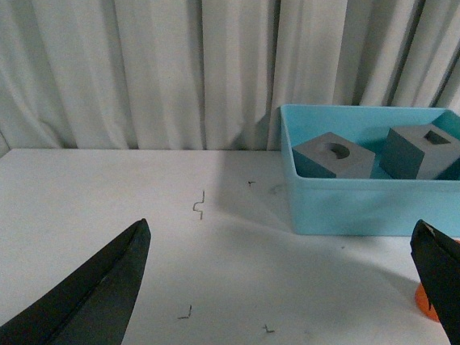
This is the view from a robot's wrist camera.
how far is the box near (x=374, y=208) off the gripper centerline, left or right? 6 in right
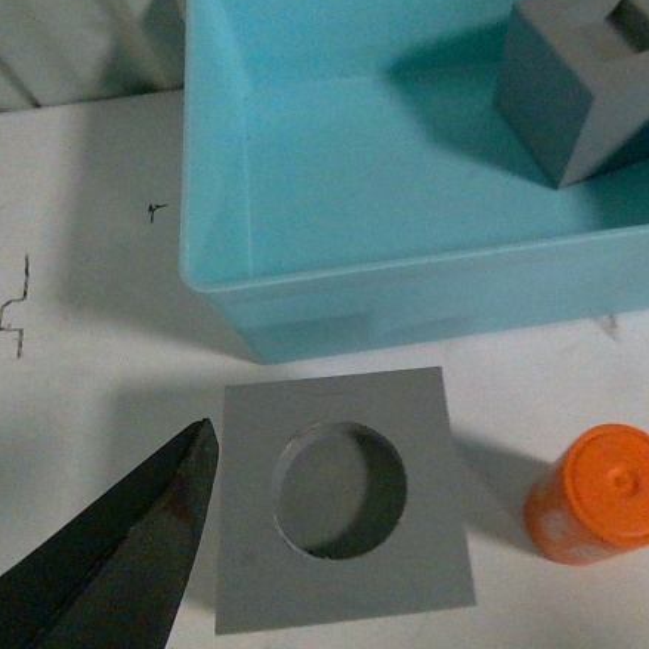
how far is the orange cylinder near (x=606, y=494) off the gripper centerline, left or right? 3 in right
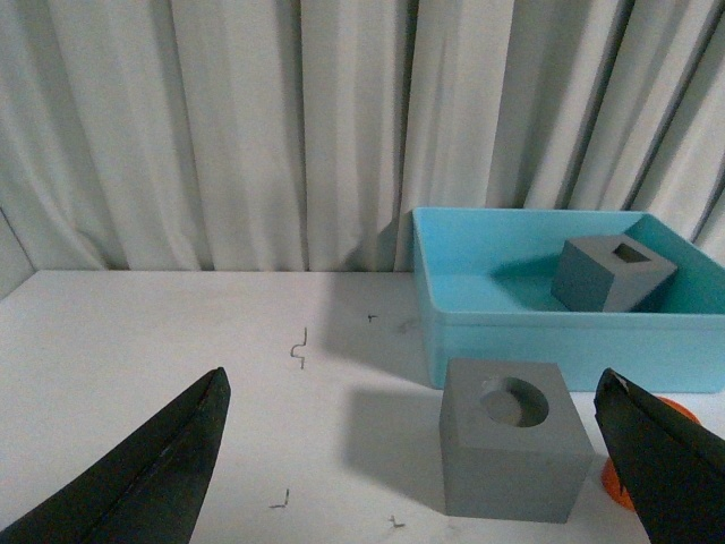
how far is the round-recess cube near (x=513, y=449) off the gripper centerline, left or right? 4 in right
